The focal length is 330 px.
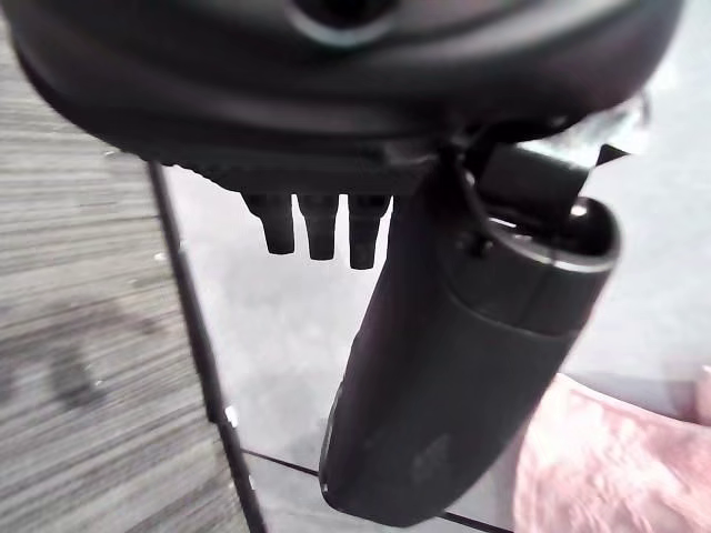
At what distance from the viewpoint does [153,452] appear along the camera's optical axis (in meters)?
0.623

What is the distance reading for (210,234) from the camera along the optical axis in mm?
622

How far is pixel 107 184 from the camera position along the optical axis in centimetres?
61.1

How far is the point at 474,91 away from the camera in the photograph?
4.4cm

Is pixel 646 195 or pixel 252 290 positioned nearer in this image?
pixel 646 195

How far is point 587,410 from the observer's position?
290mm

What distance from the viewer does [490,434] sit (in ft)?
0.259

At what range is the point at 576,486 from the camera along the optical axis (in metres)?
0.266

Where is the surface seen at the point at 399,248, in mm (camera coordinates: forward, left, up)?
(69, -9, 6)

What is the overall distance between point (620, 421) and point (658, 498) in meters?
0.058

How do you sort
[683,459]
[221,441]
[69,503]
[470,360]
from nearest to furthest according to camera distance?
[470,360]
[683,459]
[69,503]
[221,441]

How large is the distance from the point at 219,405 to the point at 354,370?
0.738m

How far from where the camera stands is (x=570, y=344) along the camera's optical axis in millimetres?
64

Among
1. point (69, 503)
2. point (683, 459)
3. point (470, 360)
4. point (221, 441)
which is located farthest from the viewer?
point (221, 441)

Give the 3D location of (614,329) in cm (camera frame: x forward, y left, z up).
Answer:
(27.6, -21.2, -4.3)

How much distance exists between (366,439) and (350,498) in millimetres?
25

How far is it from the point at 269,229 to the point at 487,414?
0.110 meters

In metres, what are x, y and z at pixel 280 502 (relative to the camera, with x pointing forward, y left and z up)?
(0.654, 0.150, -0.440)

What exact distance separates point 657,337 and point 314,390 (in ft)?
1.382

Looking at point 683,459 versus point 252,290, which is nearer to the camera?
point 683,459

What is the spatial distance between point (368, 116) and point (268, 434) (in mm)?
687

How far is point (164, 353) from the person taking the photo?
2.158 ft
